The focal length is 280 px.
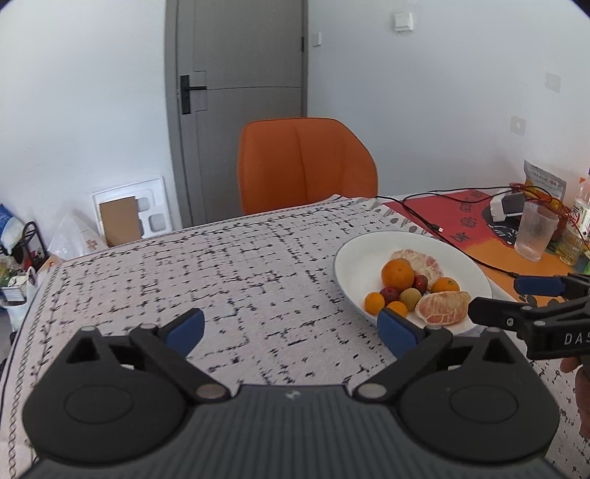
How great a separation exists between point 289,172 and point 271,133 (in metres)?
0.130

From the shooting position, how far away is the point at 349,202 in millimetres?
575

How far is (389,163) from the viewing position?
1.156m

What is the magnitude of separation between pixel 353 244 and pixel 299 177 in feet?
1.670

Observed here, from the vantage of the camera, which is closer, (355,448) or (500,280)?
(355,448)

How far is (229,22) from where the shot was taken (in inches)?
46.42

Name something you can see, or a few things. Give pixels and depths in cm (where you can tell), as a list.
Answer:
- plate (354,258): 35.2 cm
- bottle (581,228)

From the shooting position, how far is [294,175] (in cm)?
80.8

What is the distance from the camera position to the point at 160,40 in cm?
107.1

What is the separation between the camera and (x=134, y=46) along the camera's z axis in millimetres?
1019

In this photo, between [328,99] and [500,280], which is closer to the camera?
[500,280]

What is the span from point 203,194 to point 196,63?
821 mm

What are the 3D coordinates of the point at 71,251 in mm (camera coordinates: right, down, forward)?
(-1229, 29, 1159)

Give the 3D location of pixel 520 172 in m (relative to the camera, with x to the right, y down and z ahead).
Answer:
(0.704, -0.228, 0.611)

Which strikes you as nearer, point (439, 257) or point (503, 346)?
point (503, 346)

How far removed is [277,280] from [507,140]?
83.3 cm

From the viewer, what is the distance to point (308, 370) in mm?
239

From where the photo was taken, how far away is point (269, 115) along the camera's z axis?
158.4cm
